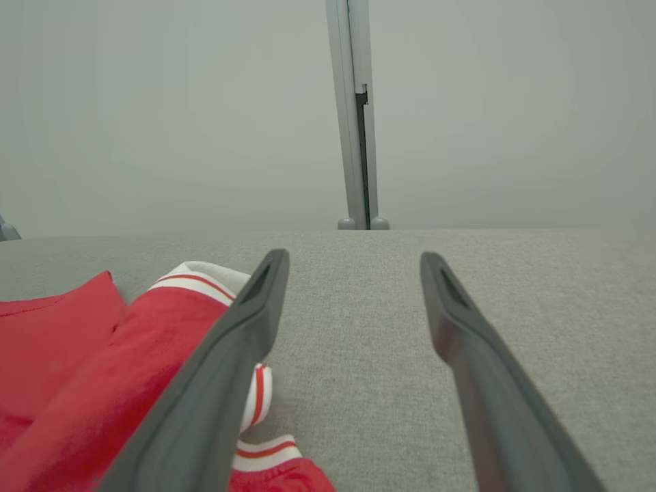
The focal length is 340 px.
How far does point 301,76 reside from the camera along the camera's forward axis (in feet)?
1.92

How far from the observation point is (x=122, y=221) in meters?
0.85

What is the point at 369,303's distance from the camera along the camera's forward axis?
10.78 inches

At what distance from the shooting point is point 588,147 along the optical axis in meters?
0.53

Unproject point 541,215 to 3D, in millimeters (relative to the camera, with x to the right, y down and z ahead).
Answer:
(409, -58, 604)

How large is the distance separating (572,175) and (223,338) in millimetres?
679

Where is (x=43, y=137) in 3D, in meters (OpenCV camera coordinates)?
(-0.631, -0.241, 0.775)

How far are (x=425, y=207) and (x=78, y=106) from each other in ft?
2.43

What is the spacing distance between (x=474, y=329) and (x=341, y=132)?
1.945ft

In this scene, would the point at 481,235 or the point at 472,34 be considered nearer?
the point at 481,235

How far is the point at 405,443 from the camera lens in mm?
173

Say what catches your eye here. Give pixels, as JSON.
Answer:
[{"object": "garment", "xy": [59, 383]}]

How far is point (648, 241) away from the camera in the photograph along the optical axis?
31.5cm

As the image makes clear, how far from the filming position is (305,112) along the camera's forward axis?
614mm

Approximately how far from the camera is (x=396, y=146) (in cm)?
60.9

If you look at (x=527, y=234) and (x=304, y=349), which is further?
(x=527, y=234)

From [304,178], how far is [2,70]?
66.8cm

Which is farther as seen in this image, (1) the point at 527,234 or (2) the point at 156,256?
(2) the point at 156,256
